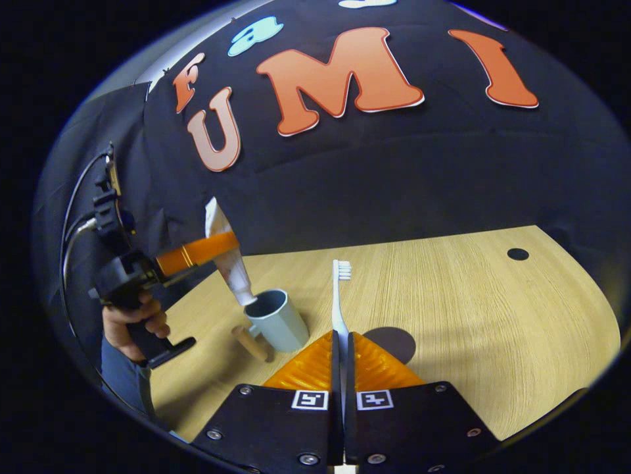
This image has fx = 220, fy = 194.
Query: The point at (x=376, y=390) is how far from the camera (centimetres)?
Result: The point at (x=376, y=390) is at a depth of 6.6 centimetres.
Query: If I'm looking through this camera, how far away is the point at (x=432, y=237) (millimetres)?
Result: The distance between the lens and the point at (x=432, y=237) is 462 millimetres.
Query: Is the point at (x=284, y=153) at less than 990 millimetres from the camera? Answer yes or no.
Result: yes
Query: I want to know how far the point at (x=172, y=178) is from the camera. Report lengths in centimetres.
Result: The distance from the camera to the point at (x=172, y=178) is 73.8 centimetres.
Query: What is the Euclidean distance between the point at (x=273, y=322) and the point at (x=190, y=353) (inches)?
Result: The straight-line distance between the point at (x=273, y=322) and the point at (x=190, y=353) is 9.6 inches.
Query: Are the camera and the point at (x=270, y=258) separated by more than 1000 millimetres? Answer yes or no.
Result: no
